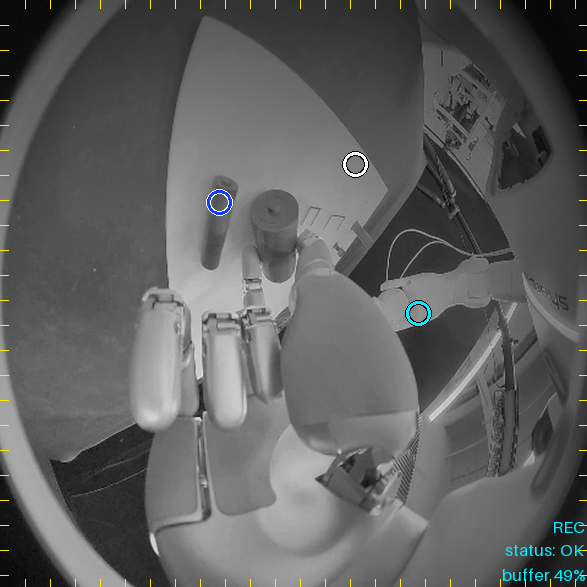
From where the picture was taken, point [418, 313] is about 34.8 centimeters away.
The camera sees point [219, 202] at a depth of 7.8 centimeters.
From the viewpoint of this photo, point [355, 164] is 16.0 centimeters away.
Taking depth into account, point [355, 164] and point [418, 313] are 36.5 centimeters apart.
